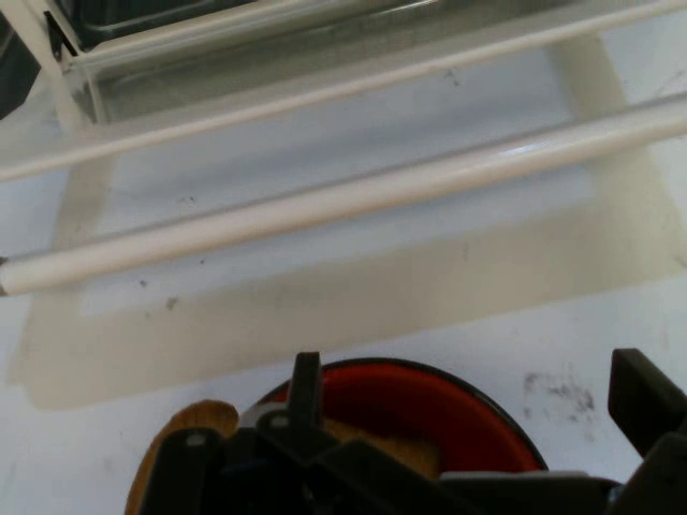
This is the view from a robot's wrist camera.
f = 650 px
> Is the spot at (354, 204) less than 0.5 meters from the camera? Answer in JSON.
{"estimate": true}
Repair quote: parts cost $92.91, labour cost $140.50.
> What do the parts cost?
$92.91
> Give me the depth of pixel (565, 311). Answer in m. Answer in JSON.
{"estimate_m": 0.359}
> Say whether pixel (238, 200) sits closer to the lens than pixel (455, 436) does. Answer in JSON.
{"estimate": false}
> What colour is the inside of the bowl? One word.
Red
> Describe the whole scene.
A long pale bar crosses the view above a white surface with beige bands and dark smudges. Below it is a round, dark-rimmed container with a brown object in it, partly hidden by black gripper parts. A pale frame with a clear panel is at the top.
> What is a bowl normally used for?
A bowl is normally used for holding food or other small items.
